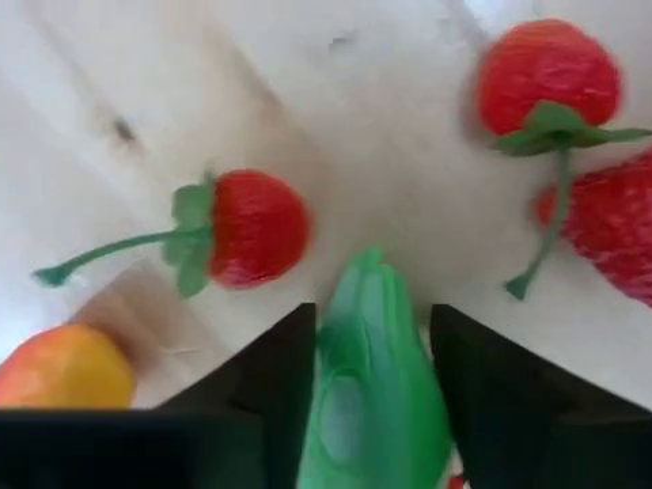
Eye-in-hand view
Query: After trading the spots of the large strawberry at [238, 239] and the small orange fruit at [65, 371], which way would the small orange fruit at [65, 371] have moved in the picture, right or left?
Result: right
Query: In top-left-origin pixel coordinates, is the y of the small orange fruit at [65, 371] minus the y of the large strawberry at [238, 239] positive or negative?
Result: positive
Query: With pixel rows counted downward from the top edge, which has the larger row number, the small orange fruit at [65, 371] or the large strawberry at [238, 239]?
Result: the small orange fruit
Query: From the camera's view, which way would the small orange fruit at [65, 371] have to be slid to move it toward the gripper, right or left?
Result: right
